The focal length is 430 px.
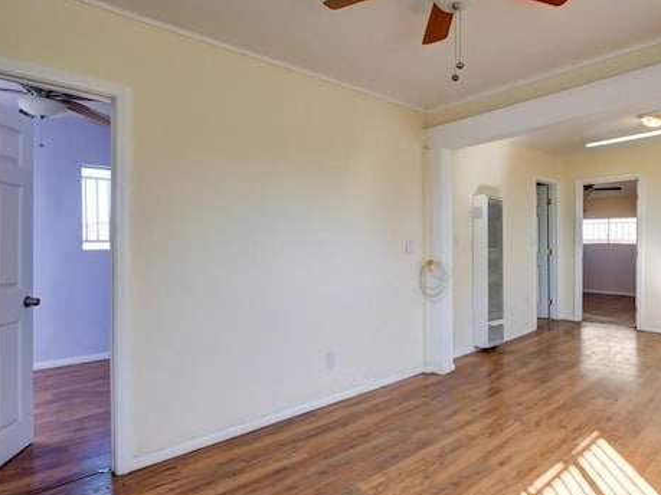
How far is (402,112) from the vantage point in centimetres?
394

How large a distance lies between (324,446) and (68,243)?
358cm

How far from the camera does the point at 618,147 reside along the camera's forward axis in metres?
5.74

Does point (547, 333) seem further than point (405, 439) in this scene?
Yes

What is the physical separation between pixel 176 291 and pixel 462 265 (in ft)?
10.2

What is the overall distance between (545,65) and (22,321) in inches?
153

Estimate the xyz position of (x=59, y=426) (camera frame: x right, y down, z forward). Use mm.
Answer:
(-1863, 1240, 3078)

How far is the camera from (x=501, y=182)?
528 centimetres

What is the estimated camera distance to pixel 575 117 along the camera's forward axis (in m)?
3.00

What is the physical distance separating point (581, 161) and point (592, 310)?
2.65m

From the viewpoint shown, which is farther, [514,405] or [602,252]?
[602,252]

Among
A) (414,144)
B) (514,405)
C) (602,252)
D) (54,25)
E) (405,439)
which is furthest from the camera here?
(602,252)

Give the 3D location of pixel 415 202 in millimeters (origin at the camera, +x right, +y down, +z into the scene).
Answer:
(818, -432, 4064)

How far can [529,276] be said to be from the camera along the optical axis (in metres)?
5.75

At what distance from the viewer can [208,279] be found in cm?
276

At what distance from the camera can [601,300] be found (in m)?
8.30

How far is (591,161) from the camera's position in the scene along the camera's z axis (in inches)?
241

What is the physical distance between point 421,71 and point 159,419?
2.95 m

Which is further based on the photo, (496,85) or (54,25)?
(496,85)

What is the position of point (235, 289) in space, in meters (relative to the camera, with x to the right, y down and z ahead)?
(-0.62, 0.28, 2.88)

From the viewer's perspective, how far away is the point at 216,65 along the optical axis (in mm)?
2807

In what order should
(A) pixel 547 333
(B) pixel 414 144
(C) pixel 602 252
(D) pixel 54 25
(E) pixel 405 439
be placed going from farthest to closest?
(C) pixel 602 252, (A) pixel 547 333, (B) pixel 414 144, (E) pixel 405 439, (D) pixel 54 25

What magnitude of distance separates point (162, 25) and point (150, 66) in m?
0.26
